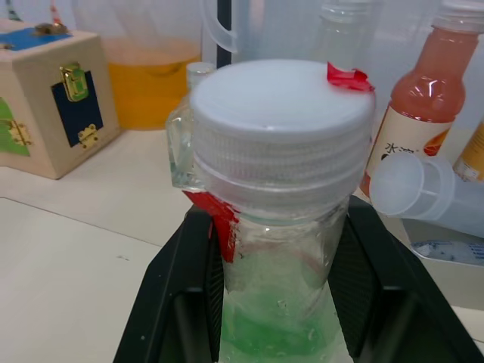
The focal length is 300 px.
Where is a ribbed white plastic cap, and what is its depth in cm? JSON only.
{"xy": [252, 109], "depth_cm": 5.8}
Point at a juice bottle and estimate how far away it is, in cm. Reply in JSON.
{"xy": [429, 94], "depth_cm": 27.0}
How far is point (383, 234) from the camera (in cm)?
6.6
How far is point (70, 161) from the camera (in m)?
0.350
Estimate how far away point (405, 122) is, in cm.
28.4
